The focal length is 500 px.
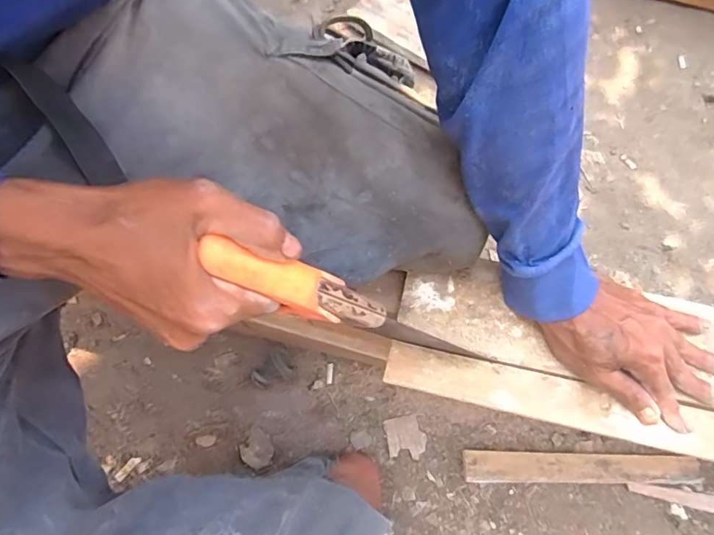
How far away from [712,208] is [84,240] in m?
0.929

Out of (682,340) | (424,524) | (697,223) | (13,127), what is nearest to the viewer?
(13,127)

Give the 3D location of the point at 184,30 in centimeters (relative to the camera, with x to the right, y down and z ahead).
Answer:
(-13.1, -18.3, 41.0)

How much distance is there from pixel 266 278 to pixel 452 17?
0.177m

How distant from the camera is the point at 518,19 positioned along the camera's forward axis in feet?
0.848

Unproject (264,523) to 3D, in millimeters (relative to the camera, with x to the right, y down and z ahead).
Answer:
(-81, 230, 455)

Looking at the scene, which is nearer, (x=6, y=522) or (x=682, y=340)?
(x=6, y=522)

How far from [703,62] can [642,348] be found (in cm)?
80.4

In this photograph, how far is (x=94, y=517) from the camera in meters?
0.353

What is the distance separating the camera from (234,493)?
462mm

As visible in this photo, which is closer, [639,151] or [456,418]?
[456,418]

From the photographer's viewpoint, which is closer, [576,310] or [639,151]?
[576,310]

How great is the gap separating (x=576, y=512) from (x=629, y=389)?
0.358 metres

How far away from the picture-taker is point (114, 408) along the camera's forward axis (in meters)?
0.728

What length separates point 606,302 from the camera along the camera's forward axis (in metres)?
0.406

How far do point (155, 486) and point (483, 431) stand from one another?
45.0 centimetres

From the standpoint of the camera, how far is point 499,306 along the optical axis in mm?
458

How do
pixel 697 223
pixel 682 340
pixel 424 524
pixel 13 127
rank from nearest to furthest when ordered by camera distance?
1. pixel 13 127
2. pixel 682 340
3. pixel 424 524
4. pixel 697 223

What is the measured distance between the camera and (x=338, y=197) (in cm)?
40.4

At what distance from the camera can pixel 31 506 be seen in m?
0.334

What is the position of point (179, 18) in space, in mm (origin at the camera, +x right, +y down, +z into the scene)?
(-136, -193, 412)

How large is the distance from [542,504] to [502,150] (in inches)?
21.83

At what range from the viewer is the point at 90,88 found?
15.28 inches
